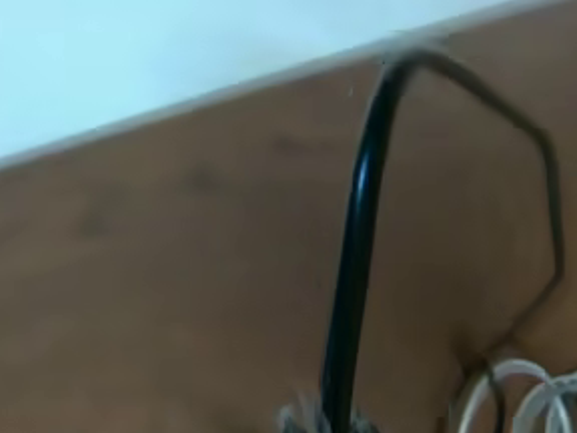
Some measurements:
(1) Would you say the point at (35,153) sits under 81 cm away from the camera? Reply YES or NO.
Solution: YES
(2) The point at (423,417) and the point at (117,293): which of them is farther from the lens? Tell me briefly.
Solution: The point at (117,293) lies farther out.
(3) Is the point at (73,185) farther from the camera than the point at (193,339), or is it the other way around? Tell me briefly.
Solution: The more distant is the point at (73,185).
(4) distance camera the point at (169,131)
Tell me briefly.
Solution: Around 57.7 cm.
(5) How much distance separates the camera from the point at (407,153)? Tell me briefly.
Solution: Close to 53.3 cm.
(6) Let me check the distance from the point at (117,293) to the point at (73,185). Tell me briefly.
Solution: Roughly 11.8 cm in a straight line.
